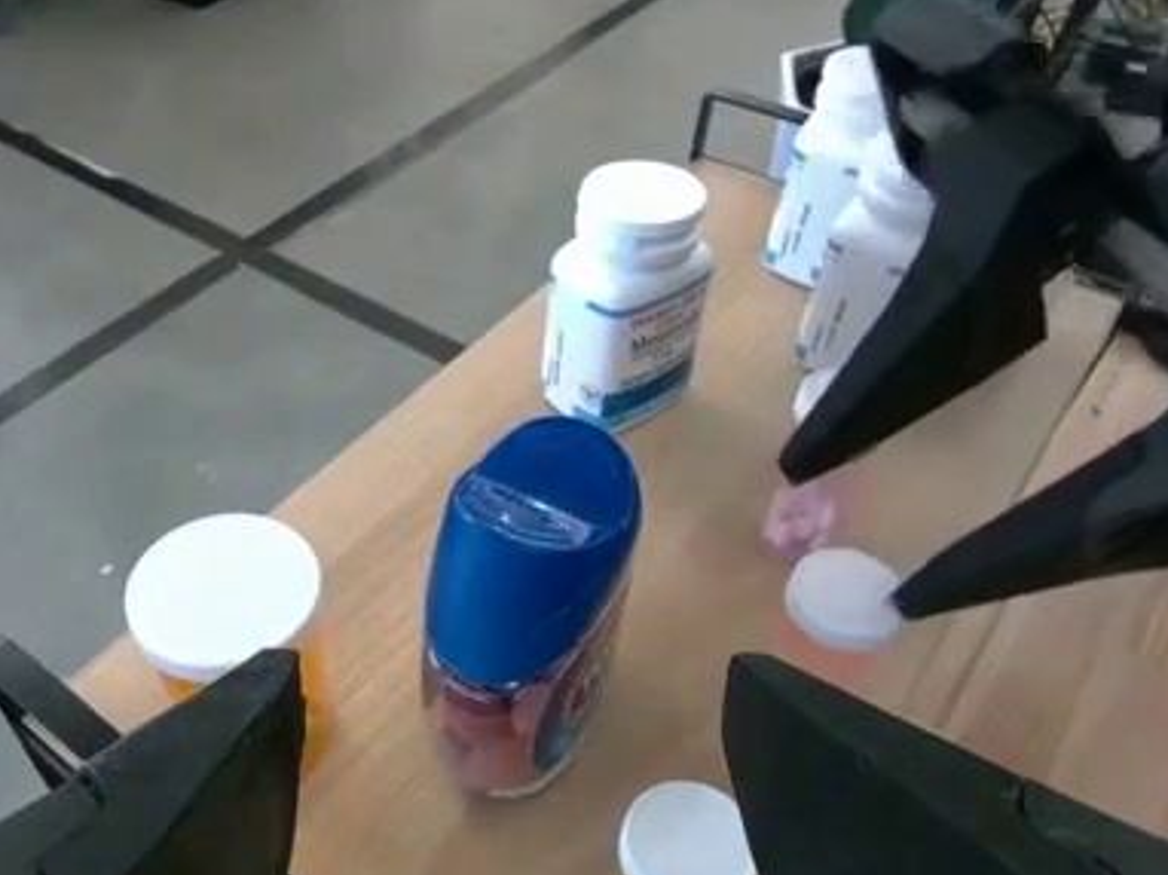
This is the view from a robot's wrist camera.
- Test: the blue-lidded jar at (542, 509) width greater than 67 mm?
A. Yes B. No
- B
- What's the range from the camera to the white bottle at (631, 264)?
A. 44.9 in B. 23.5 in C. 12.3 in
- C
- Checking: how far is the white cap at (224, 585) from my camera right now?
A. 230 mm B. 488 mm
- A
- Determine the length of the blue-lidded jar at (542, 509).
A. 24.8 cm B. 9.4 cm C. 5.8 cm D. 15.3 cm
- B
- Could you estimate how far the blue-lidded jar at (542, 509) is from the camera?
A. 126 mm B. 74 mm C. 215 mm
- C
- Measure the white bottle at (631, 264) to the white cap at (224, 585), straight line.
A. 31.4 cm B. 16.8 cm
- B
